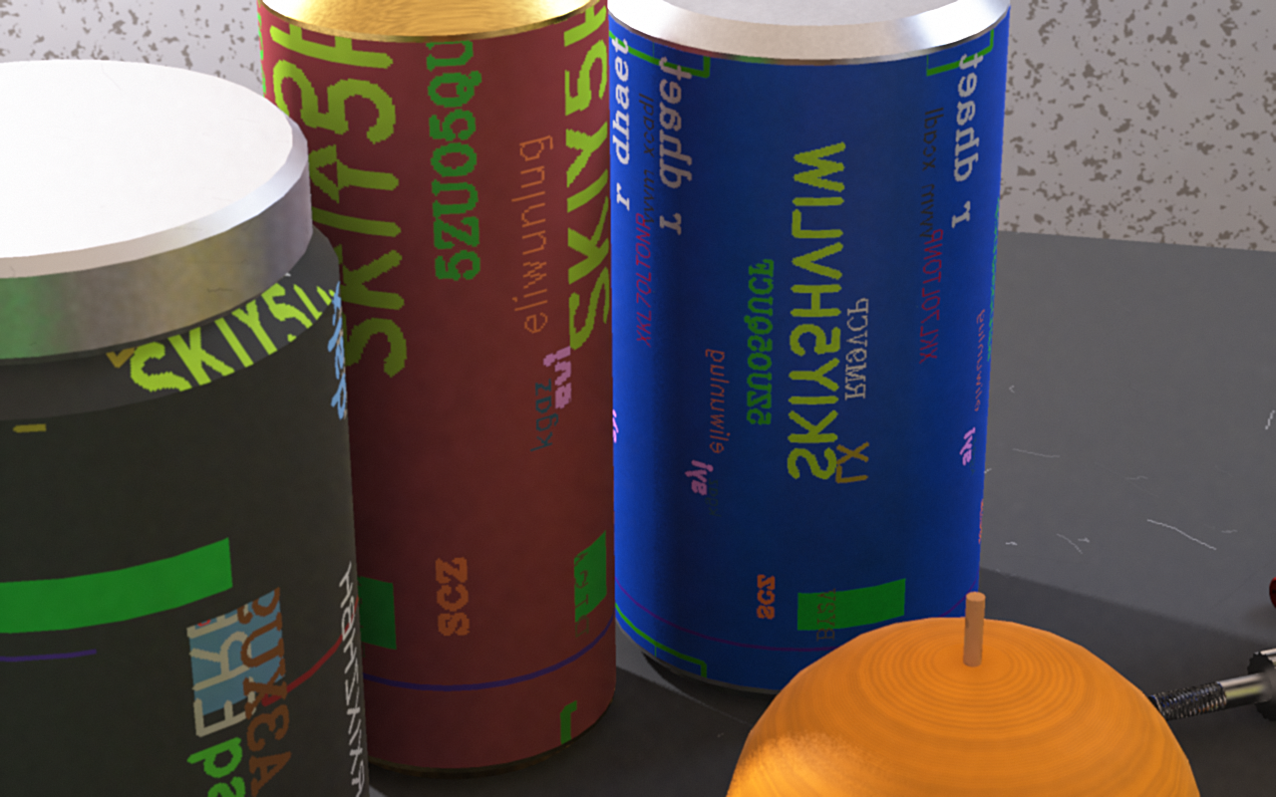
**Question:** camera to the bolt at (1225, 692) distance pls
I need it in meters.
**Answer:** 0.472 meters.

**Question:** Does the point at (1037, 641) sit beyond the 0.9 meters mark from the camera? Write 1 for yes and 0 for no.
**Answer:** 0

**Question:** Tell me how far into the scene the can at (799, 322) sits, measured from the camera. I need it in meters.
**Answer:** 0.447 meters.

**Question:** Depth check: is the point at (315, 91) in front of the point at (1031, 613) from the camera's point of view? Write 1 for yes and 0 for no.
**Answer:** 1

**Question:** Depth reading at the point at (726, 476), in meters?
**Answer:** 0.463 meters.

